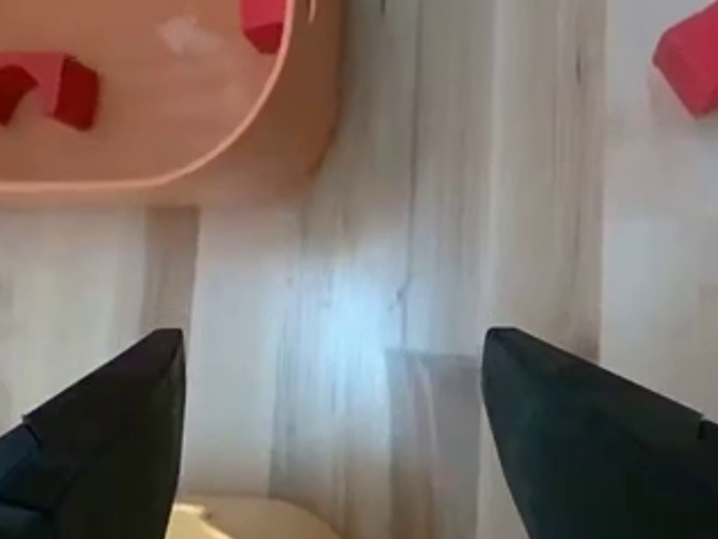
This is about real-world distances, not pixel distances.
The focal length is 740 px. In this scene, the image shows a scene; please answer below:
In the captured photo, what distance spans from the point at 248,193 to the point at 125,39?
0.397 feet

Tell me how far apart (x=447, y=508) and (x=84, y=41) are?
0.923 feet

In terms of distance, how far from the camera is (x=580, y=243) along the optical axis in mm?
306

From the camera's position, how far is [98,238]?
350 mm

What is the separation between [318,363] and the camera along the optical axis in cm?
32.2

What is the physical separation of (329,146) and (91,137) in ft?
0.40

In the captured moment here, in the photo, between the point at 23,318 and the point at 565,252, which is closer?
the point at 565,252

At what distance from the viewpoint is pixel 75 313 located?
0.35m

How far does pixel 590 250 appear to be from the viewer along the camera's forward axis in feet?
1.00

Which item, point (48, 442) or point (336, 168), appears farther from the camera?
point (336, 168)

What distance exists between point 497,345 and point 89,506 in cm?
6.0

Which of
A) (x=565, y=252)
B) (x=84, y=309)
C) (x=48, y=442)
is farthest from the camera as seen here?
(x=84, y=309)

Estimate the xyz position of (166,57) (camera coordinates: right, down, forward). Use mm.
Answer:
(-95, -104, 348)

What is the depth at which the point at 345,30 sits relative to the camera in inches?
13.17

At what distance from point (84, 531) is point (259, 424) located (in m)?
0.27

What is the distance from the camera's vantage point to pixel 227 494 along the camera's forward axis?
324 mm

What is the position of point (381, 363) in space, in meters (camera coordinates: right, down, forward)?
(0.008, 0.039, 0.317)

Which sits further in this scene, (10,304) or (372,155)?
(10,304)

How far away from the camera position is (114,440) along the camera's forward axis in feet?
0.23

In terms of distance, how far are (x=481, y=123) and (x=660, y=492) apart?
0.859ft

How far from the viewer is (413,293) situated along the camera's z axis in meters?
0.32

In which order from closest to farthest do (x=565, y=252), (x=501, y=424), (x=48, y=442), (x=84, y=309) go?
(x=48, y=442), (x=501, y=424), (x=565, y=252), (x=84, y=309)

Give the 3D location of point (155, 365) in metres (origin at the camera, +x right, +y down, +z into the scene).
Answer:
(-0.025, 0.012, 0.089)
